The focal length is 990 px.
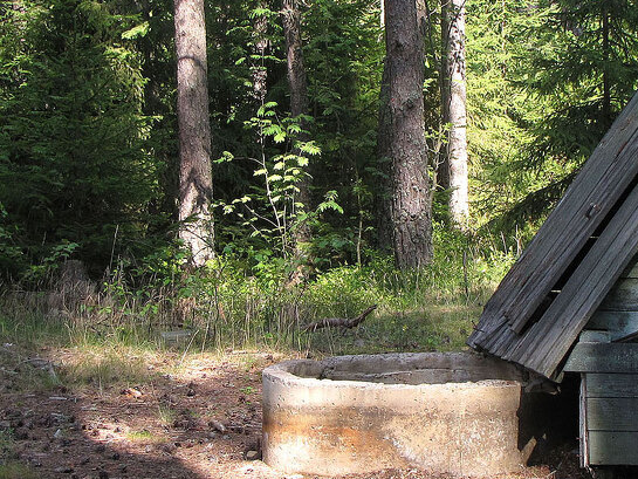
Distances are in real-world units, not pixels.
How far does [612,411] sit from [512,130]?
14.2 m

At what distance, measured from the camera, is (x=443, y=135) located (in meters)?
17.4

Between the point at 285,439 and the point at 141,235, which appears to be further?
the point at 141,235

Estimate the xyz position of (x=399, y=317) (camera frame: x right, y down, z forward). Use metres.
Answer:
(0.87, 0.84, 10.63)

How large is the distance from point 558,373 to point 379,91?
40.8 feet

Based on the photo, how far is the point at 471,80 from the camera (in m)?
20.1

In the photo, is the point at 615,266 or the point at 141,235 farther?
the point at 141,235

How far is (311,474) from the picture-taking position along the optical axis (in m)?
6.11

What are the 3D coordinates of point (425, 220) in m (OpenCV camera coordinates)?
(1.46, -0.26, 13.49)

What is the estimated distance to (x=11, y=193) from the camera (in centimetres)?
1281

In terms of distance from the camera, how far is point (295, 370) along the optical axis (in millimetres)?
6858

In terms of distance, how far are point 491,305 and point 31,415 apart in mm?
3569

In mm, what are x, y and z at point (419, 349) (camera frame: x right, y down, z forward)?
(923, 1004, 9049)

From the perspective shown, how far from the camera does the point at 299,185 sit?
1577 cm

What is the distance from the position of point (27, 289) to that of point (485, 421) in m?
8.43

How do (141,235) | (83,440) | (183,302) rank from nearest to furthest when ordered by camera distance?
(83,440)
(183,302)
(141,235)

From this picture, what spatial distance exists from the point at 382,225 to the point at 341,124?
11.7 ft

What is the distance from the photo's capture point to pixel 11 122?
13.0m

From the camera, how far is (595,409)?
5.48 metres

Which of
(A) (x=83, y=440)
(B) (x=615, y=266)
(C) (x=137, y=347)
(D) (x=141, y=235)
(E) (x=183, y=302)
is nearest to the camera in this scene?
(B) (x=615, y=266)

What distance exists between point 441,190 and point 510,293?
35.1ft

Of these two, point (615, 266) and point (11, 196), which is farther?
point (11, 196)

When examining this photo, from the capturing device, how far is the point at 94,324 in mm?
10369
